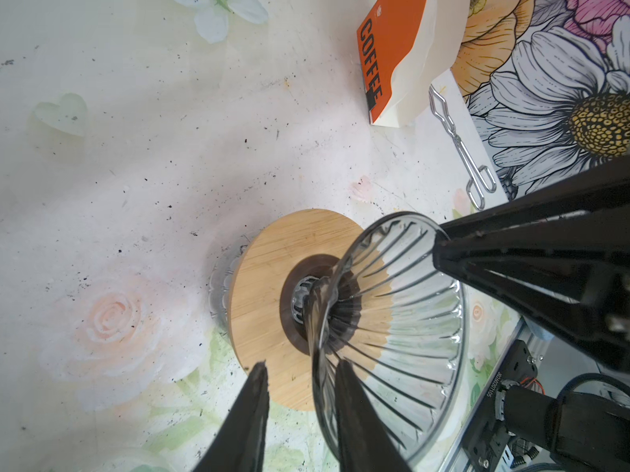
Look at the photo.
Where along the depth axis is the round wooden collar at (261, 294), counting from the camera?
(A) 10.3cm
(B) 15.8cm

(B)

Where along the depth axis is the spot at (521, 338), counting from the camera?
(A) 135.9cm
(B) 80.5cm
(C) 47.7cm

(C)

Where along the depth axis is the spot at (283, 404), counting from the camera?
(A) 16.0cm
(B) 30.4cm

(A)

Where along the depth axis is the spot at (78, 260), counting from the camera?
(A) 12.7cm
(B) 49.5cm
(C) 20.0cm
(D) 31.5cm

(C)

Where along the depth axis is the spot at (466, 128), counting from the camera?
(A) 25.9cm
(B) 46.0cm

(B)

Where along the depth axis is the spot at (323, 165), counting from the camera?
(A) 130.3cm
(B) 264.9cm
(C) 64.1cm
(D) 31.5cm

(D)

